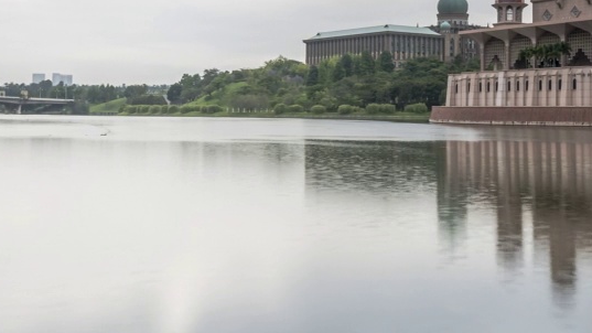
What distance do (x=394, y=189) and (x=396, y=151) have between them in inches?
708

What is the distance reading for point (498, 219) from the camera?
18.0 m

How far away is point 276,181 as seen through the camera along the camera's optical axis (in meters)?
26.2

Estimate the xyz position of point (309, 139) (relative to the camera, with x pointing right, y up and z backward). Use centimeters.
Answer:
(78, 188, -5555)

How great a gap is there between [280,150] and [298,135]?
21.8m

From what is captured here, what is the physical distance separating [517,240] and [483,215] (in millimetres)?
3316

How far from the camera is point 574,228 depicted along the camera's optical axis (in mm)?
16773

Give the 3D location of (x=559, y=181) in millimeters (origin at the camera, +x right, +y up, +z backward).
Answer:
(7911, -371, -26386)

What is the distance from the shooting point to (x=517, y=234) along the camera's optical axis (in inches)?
634

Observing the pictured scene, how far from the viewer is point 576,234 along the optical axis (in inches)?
635

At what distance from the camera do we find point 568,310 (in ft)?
34.6

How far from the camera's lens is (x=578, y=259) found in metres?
13.7

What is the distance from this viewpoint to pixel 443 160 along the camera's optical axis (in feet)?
116

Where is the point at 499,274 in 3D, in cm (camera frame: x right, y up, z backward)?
(290, -152, -1257)

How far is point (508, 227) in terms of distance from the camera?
55.4ft
